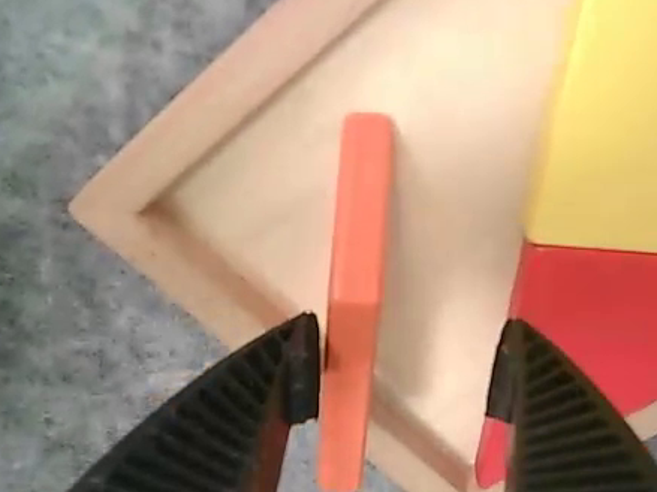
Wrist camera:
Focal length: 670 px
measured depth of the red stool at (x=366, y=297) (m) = not visible
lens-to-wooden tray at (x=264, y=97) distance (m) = 0.12
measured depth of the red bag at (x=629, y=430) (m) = not visible
